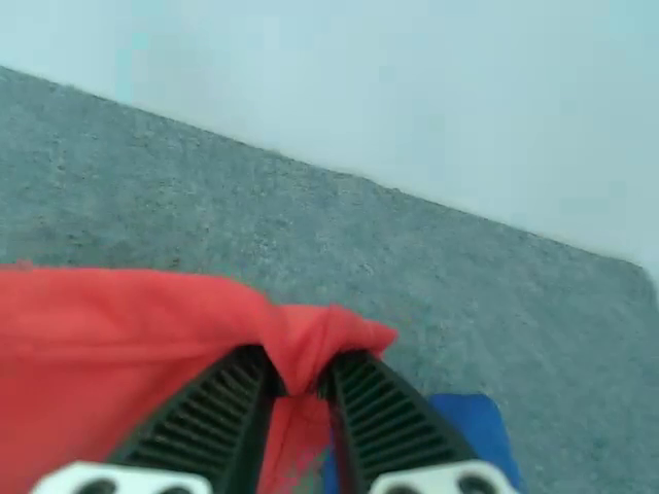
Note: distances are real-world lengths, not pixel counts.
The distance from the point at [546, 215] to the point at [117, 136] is 48 cm.
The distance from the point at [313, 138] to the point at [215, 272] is 20 cm.
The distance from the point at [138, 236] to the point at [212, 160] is 11 cm.
